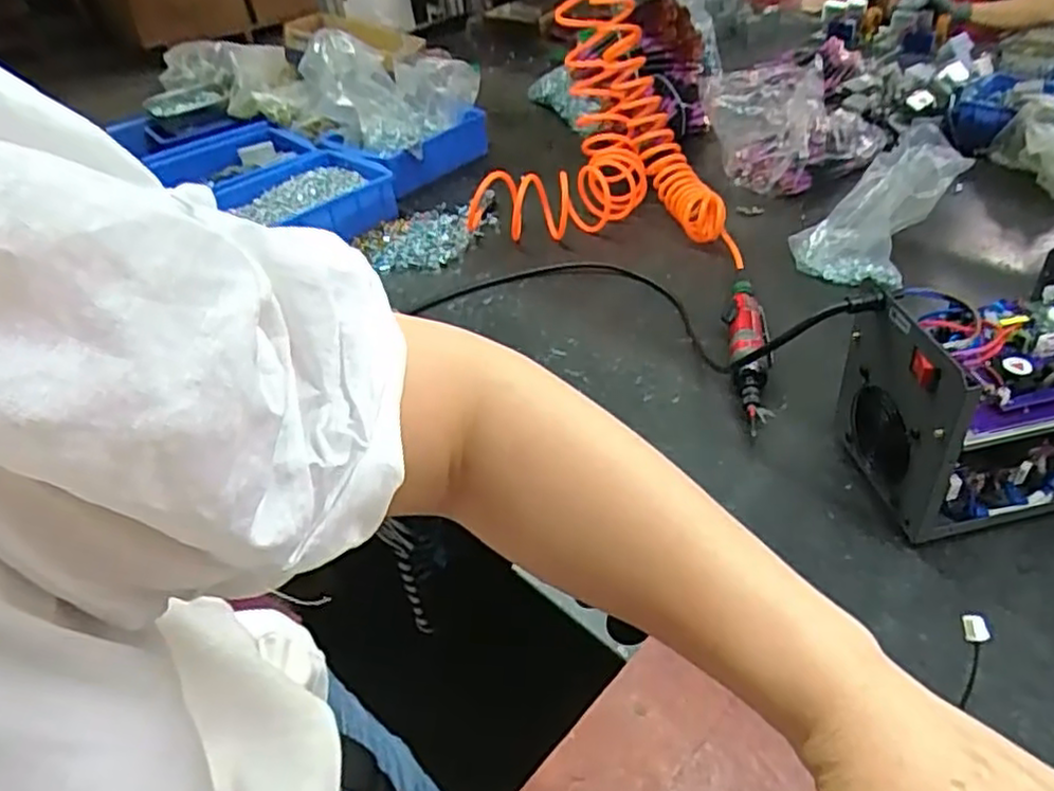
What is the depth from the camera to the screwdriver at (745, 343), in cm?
83.2
